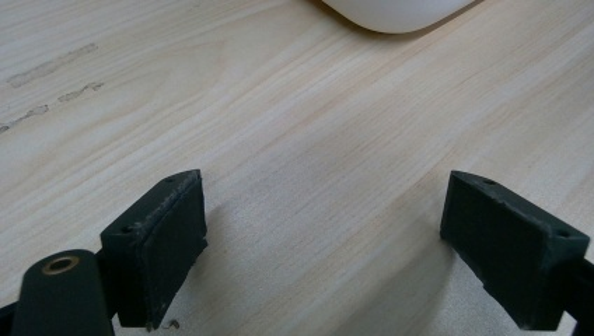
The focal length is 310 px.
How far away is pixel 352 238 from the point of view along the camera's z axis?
10.9cm

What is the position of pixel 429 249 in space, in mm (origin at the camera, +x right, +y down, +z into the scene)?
(47, 29, 107)

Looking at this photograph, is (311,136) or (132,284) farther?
(311,136)

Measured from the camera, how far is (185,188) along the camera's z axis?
0.083 metres

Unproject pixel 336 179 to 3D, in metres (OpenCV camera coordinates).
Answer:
(0.016, 0.005, 0.119)

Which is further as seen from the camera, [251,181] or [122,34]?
[122,34]

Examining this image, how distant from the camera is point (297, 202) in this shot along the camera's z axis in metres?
0.115

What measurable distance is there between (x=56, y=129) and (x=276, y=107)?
9.7cm

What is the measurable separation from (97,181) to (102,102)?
0.041 m

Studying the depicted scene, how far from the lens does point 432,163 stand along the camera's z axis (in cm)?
12.2

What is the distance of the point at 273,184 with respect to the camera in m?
0.118

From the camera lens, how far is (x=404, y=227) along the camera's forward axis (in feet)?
0.363

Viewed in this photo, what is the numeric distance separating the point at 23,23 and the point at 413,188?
0.715ft

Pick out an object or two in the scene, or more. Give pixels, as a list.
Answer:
- bin (397, 14)

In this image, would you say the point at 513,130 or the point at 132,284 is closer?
the point at 132,284

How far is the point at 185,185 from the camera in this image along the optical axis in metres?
0.083

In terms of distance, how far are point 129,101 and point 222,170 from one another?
59 millimetres

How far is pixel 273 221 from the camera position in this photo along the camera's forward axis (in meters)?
0.111
